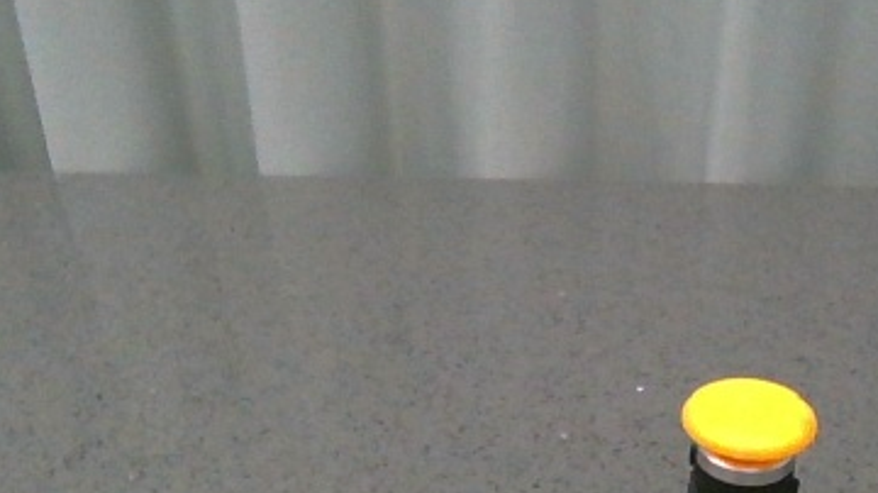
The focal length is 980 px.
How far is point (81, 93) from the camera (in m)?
0.67
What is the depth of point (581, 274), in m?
0.55
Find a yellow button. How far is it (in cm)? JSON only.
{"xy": [747, 421], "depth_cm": 27.8}
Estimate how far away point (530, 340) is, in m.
0.48
